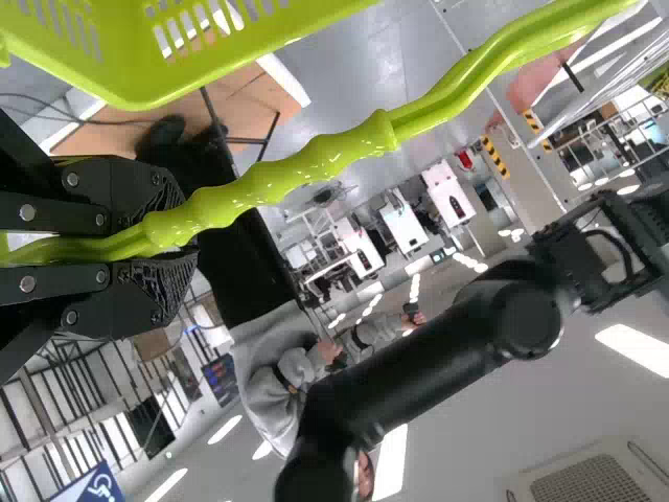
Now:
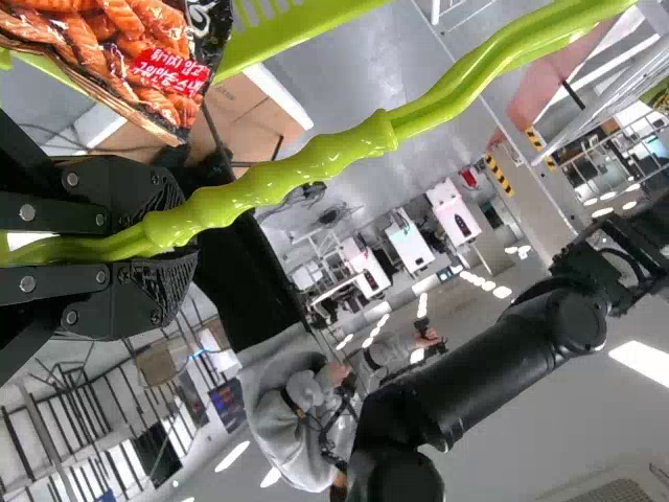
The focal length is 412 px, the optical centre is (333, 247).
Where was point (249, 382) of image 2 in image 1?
[241, 358]
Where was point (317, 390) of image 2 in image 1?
[308, 367]
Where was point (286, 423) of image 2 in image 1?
[278, 398]
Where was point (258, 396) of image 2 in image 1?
[251, 373]
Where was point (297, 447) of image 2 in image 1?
[288, 421]
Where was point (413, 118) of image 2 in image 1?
moved
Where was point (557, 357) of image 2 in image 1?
moved
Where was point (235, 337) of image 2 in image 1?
[229, 313]
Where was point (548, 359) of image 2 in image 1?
moved
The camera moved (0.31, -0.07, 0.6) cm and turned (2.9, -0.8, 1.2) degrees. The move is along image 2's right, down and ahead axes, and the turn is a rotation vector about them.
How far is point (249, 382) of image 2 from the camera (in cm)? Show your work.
Same point in image 1: (241, 358)
Lens distortion: small
With the camera's turn undone = (241, 358) rotated by (-2.9, 0.8, -1.2) degrees = (248, 382)
Parallax in x = 248 - 249 = -1 px, too small to triangulate
Estimated depth: about 149.2 cm
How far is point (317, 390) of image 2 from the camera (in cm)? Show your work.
Same point in image 1: (308, 367)
Lens distortion: small
With the camera's turn undone = (308, 367) rotated by (-2.9, 0.8, -1.2) degrees = (316, 390)
Parallax in x = 316 - 317 = -1 px, too small to triangulate
Estimated depth: about 141.1 cm
